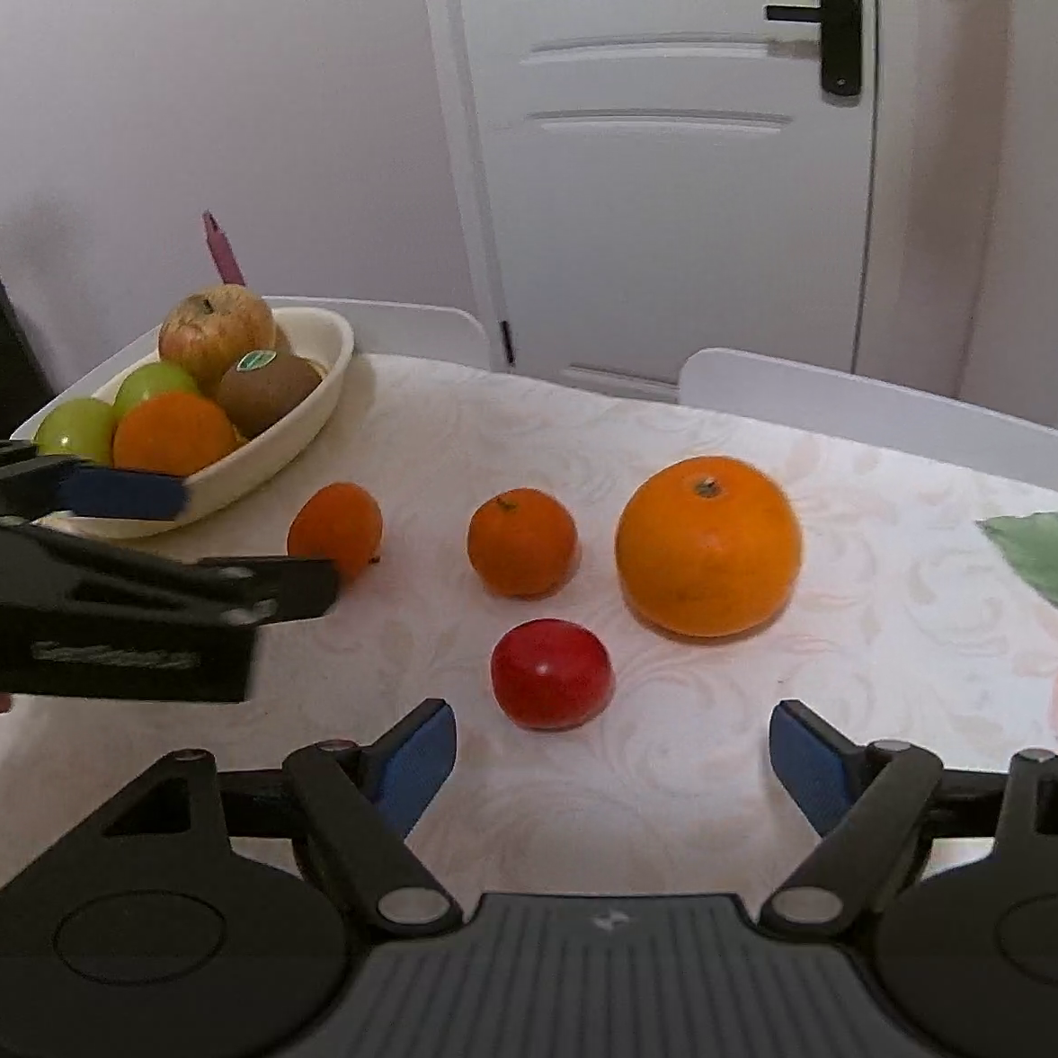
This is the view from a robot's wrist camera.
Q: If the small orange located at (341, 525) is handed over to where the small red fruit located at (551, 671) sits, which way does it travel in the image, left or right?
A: right
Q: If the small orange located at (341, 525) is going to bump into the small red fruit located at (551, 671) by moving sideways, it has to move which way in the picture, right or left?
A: right
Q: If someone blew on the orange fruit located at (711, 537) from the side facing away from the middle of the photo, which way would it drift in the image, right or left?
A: left
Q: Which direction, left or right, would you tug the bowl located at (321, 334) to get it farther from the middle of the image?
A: left
